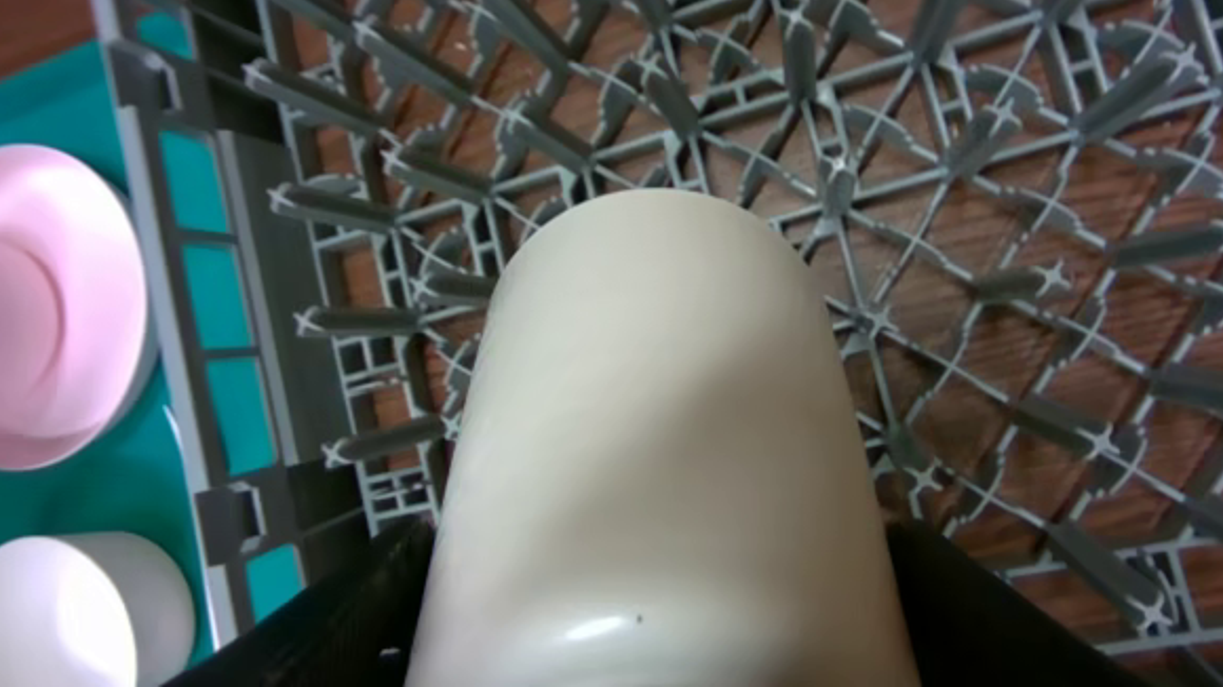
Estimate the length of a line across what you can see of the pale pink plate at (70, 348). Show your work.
Real size ≈ 16.4 cm
Edges: (71, 159), (71, 452)
Apparent size = 452 − 159 = 293 px
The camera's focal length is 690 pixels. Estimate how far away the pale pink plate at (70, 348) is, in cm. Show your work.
Distance from the camera = focal length × real size / apparent size = 690 × 16.4 / 293 = 38.6 cm
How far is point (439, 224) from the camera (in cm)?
34.0
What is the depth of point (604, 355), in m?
0.083
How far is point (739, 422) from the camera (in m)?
0.078
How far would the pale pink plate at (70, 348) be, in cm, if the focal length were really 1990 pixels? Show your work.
Distance from the camera = focal length × real size / apparent size = 1990 × 16.4 / 293 = 111.4 cm
